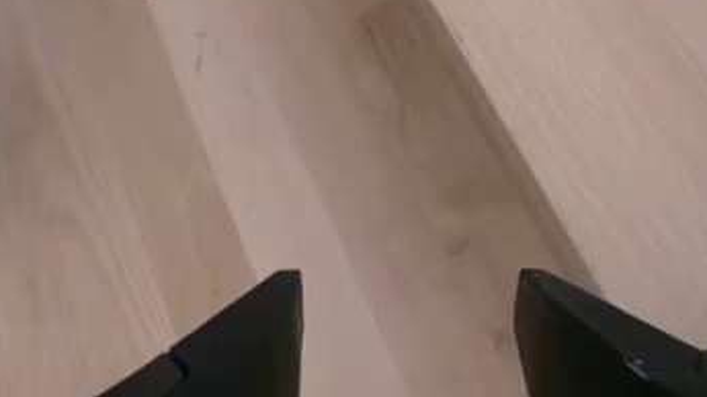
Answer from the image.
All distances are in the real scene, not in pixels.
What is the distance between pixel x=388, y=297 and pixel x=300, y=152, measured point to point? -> 0.093 metres
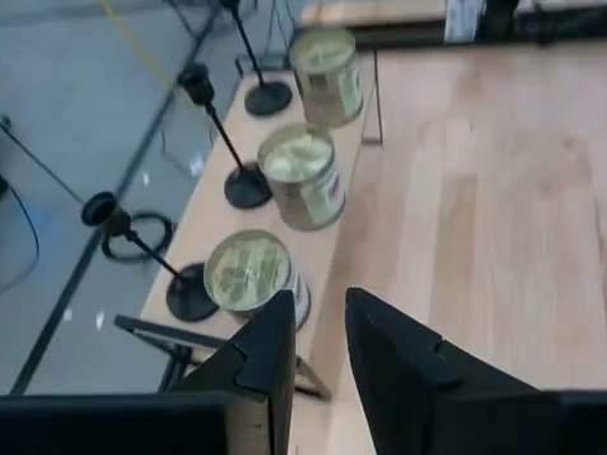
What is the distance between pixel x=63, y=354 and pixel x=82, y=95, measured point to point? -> 1.602 metres
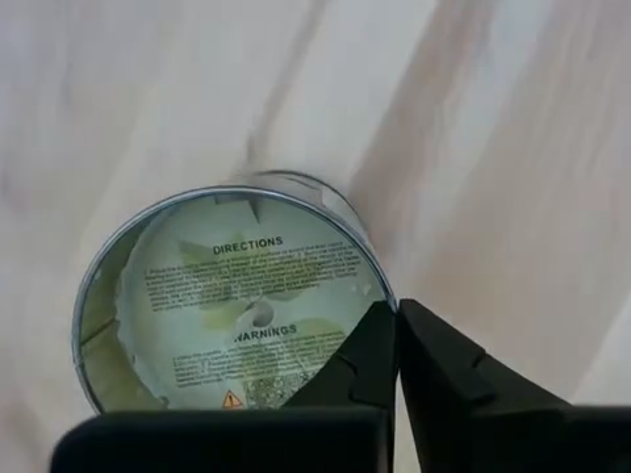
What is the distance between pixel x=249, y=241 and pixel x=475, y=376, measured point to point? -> 0.077 metres
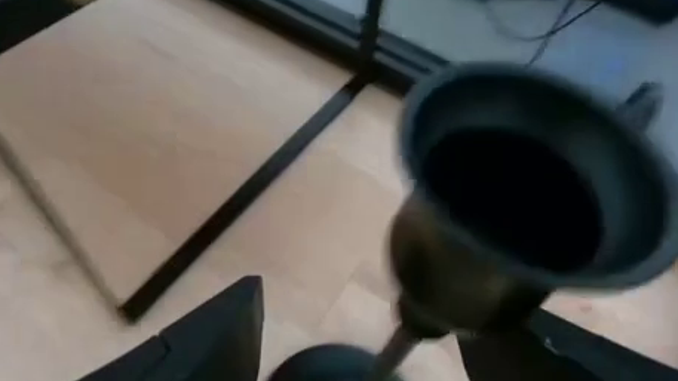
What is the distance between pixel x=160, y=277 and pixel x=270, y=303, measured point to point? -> 0.053 metres
